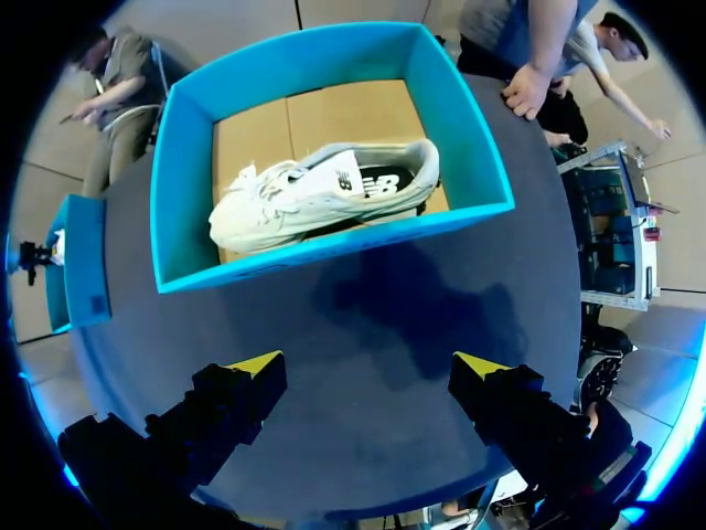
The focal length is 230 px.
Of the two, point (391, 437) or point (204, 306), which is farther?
point (391, 437)

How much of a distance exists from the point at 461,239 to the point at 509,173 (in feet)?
0.555

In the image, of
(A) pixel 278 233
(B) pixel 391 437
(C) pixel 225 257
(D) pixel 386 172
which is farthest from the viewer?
(B) pixel 391 437

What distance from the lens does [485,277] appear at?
334mm

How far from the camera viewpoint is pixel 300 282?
314 mm

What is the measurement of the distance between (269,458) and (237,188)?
47.6cm

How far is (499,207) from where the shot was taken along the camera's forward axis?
189 mm

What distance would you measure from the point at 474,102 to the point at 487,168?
80 mm

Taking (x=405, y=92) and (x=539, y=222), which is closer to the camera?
(x=405, y=92)

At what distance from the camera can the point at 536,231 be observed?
1.119 feet

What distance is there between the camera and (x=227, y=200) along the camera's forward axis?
0.790 ft

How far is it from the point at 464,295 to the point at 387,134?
276 millimetres

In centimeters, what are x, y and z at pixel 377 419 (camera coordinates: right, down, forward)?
(1.5, 24.2, 32.7)

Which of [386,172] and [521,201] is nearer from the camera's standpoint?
[386,172]

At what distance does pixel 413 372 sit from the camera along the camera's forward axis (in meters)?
0.329

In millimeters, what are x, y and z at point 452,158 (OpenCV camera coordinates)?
(112, -150, 267)

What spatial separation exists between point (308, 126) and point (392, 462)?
60.8 cm

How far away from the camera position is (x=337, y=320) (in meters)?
0.319

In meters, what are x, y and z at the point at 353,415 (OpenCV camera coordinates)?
(-0.024, 0.233, 0.324)

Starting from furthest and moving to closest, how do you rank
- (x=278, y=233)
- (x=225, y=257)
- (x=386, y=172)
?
(x=225, y=257) > (x=386, y=172) > (x=278, y=233)

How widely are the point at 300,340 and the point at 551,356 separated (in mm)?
488

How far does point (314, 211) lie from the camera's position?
0.213 m

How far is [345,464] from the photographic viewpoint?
0.325 metres
